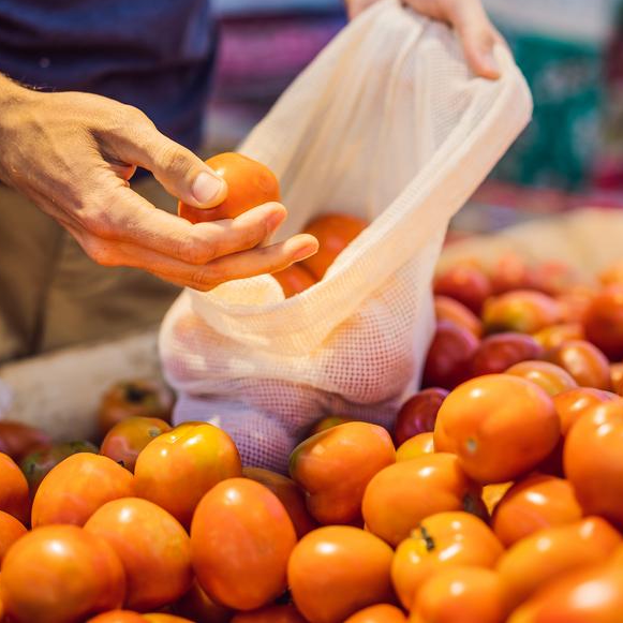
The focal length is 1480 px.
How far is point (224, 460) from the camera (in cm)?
75.8
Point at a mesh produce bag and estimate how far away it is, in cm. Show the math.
Location: (379, 285)
Edges: (240, 449), (449, 31)
Span in pixels = √((449 - 240)² + (449 - 31)²) = 467 px
Actual span ≈ 27.1 cm
Depth = focal length · actual span / span in pixels = 1480 · 27.1 / 467 = 85.9 cm
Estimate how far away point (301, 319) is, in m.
0.81
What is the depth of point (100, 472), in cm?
76.0
